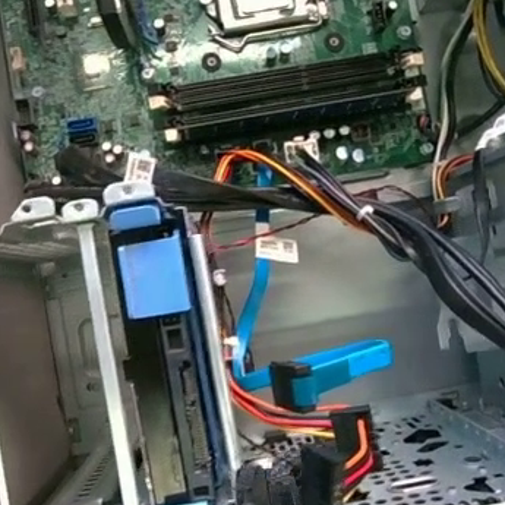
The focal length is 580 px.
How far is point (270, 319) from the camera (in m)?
0.362
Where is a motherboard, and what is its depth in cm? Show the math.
Location: (177, 34)
Edge pixels: (7, 43), (414, 39)
Size in the image = √((414 - 7)² + (43 - 39)²) = 407 px
True size ≈ 24.4 cm
Depth = focal length · true size / size in the image = 580 · 24.4 / 407 = 34.8 cm
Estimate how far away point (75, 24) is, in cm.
34.5
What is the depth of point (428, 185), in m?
0.353
